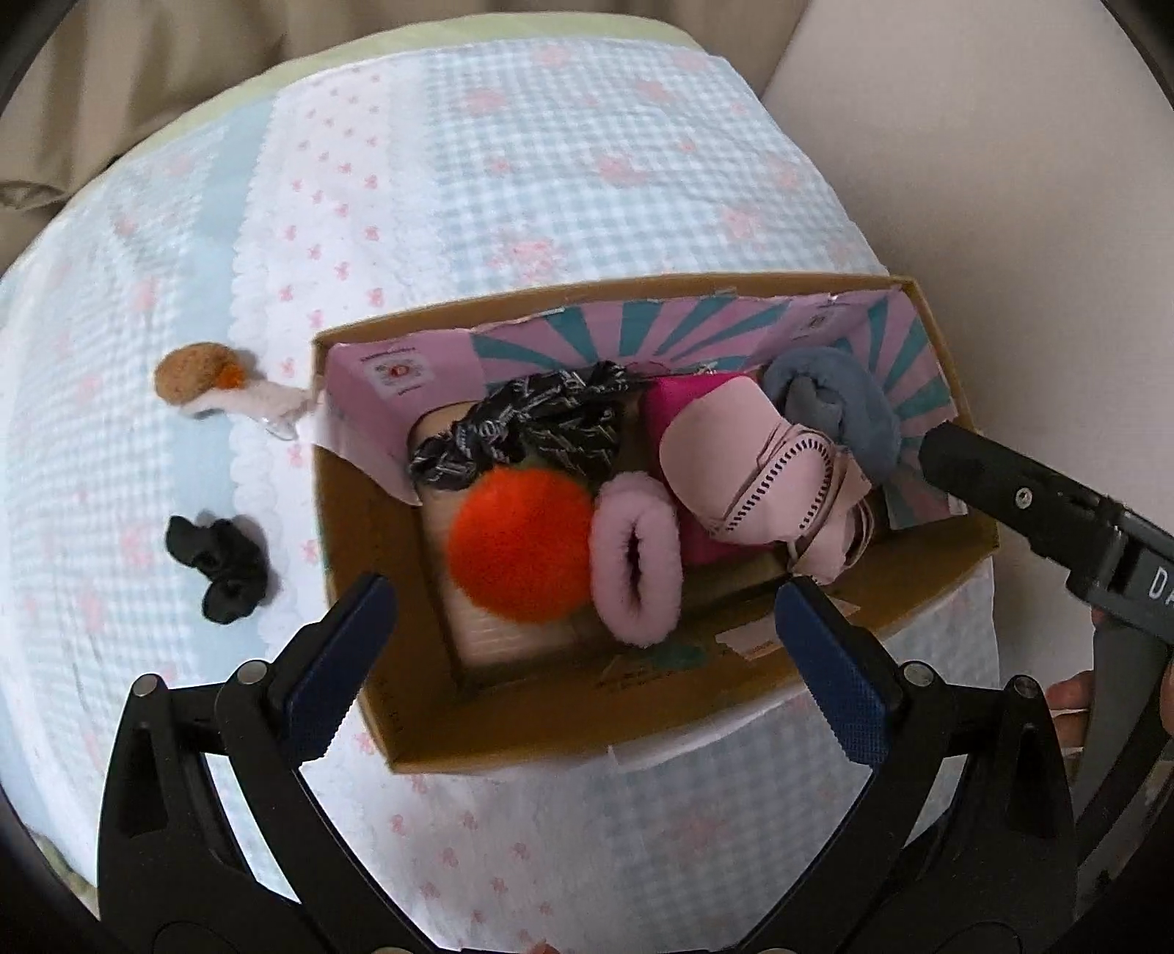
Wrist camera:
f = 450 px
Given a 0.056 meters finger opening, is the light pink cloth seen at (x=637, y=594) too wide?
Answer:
No
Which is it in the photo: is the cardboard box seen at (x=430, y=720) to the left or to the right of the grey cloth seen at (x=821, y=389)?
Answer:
Left
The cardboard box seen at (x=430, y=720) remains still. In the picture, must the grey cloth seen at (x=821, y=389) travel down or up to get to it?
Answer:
Down
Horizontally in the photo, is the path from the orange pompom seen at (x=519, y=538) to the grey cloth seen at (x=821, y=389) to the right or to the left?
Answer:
Right
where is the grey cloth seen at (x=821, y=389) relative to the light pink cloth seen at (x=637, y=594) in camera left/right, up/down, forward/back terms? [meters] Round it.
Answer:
0.10 meters right, 0.10 meters up, 0.01 meters forward
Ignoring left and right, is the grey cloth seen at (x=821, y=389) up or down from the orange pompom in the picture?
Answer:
Up
